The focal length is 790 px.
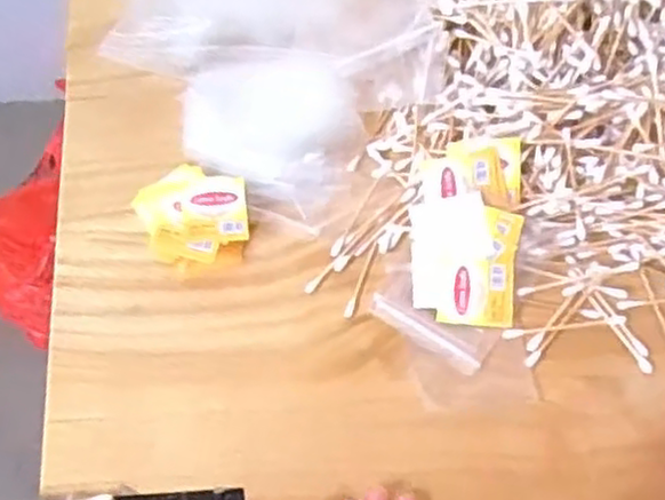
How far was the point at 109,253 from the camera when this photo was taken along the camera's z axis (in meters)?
0.486

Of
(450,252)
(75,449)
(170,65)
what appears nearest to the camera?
(75,449)

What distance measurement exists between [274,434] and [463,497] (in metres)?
0.106

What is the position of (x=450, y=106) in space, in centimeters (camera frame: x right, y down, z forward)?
(7.5, -9.1, 51.7)

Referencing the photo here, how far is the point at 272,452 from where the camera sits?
0.434 m

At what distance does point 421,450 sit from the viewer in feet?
1.446

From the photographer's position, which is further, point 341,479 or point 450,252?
point 450,252

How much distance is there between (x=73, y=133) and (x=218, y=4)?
13.9 cm

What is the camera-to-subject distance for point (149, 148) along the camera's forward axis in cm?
51.1

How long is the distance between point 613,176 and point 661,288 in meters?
0.073

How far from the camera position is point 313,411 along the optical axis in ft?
1.464

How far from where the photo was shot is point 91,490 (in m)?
0.423

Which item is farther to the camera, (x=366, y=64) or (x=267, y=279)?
(x=366, y=64)

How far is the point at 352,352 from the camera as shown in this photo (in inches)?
18.24

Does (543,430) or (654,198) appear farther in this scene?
(654,198)

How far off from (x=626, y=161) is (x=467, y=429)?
199mm

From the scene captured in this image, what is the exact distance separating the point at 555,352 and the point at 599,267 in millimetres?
62

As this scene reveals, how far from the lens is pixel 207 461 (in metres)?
0.431

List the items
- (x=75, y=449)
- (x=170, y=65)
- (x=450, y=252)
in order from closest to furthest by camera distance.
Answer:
1. (x=75, y=449)
2. (x=450, y=252)
3. (x=170, y=65)

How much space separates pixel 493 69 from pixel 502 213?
0.111 m

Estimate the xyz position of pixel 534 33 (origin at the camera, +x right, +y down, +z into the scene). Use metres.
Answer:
(0.131, -0.142, 0.535)

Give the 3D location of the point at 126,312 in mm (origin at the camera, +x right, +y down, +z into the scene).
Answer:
(-124, 38, 466)

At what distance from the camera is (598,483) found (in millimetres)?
434
